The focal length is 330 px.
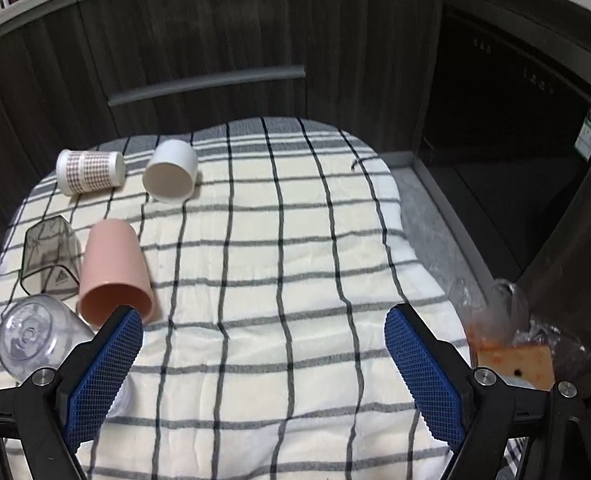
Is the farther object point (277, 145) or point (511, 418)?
point (277, 145)

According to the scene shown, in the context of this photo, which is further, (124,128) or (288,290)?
(124,128)

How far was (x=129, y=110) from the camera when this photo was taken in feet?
2.750

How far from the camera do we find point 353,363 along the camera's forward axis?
0.277 meters

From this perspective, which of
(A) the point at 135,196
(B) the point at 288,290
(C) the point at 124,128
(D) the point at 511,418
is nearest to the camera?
(D) the point at 511,418

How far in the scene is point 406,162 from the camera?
1.171 m

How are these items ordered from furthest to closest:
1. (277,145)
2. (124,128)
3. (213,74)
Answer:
(124,128) → (213,74) → (277,145)

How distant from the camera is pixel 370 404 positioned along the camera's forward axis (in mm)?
250

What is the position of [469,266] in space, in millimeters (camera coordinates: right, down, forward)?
(523, 85, 892)

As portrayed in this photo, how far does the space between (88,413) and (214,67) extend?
0.917 meters

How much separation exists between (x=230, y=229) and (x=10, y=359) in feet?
0.915

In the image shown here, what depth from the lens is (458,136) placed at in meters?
0.834

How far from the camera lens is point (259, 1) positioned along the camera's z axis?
2.229 feet

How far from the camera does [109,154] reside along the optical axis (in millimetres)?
409

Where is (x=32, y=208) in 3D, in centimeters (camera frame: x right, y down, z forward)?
(-42.6, -4.4, 41.2)

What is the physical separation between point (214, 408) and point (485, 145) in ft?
2.696

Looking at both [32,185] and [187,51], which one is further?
[32,185]

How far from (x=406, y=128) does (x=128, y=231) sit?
99.7cm

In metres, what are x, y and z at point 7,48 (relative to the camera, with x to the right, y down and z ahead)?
(-0.829, -0.551, 0.555)

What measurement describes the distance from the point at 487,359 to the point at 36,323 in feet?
2.076

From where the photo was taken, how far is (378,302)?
0.314 metres

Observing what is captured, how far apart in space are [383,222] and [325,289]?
11.8 cm

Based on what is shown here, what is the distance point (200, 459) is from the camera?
8.56 inches
